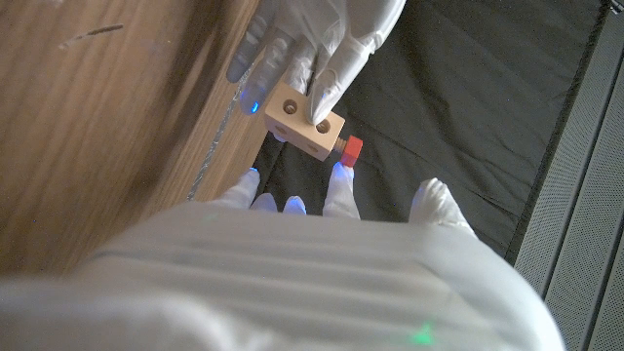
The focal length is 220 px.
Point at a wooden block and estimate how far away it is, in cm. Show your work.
Pixel: (289, 126)
Edges: (268, 101), (335, 142)
Apparent size = √((335 - 268)² + (142 - 101)²) = 79 px
True size ≈ 5.8 cm
Distance = focal length · true size / apparent size = 220 · 5.8 / 79 = 16.2 cm
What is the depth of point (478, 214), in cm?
65.5
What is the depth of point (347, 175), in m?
0.168
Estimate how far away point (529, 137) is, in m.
0.678
